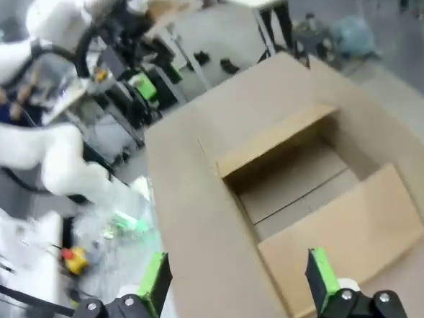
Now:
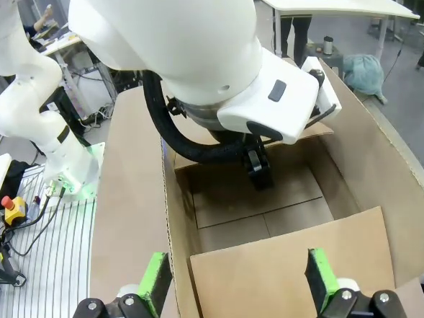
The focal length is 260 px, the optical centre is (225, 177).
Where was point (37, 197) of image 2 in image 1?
[94, 242]
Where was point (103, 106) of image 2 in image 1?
[125, 145]
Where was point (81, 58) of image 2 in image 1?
[90, 108]
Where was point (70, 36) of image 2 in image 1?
[72, 90]
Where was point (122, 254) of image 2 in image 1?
[195, 266]
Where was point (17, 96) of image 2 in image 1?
[57, 162]
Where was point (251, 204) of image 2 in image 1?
[290, 191]
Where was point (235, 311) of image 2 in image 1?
[302, 276]
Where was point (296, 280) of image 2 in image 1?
[341, 239]
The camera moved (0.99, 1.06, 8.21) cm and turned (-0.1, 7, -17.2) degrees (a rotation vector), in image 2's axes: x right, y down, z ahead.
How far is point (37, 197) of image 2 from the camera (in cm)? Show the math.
In image 1: (94, 242)
Lens distortion: too large to triangulate
Depth by eye ~ 72.4 cm
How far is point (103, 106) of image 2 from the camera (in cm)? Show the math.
In image 1: (125, 145)
Lens distortion: too large to triangulate
Depth by eye ~ 210.5 cm
